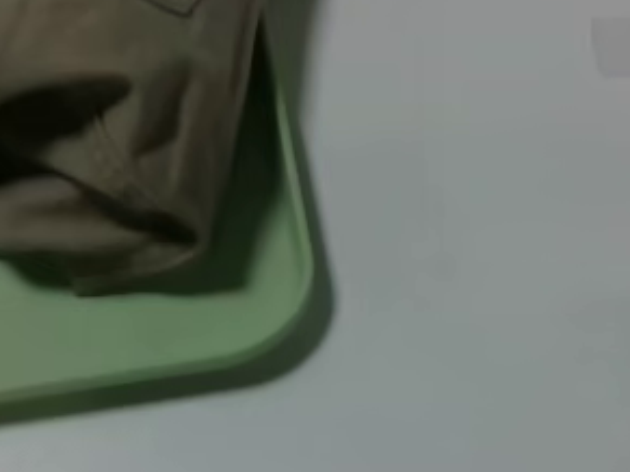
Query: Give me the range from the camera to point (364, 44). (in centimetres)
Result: 49.3 cm.
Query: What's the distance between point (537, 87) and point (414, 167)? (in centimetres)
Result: 5.7 cm.
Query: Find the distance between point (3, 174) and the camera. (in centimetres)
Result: 41.7 cm.
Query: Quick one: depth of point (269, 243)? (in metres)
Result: 0.436 m.
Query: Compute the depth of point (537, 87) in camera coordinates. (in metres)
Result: 0.476 m.
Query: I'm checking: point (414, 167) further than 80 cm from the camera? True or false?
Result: False.
